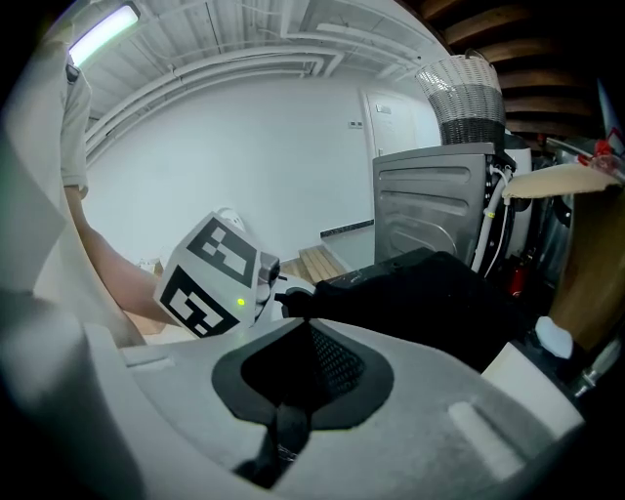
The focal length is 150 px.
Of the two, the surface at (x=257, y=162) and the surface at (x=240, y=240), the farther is the surface at (x=257, y=162).
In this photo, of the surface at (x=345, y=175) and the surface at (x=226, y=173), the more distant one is the surface at (x=345, y=175).
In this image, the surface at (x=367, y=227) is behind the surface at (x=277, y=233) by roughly 1.1 ft.
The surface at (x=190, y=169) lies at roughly 4.5 ft from the camera.
